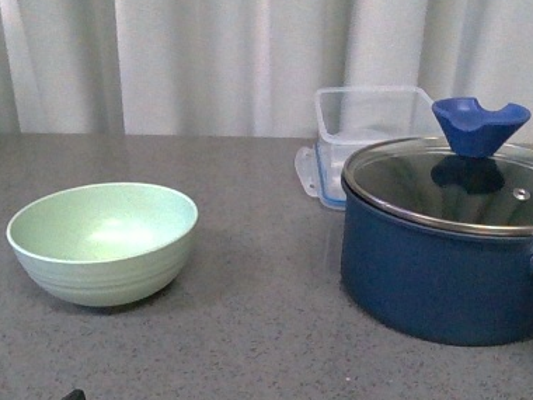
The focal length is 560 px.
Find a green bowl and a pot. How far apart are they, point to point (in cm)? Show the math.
Green bowl: pixel (107, 244), depth ≈ 46.3 cm
Pot: pixel (462, 253), depth ≈ 32.6 cm
Offset in the image plane ≈ 24.5 cm
Depth offset = 46.3 − 32.6 = 13.7 cm
Straight-line distance = √(offset in the image plane² + depth offset²) = √(24.5² + 13.7²) = 28.1 cm
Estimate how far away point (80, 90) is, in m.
0.753
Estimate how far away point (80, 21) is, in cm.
71.3
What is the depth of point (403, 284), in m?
0.358
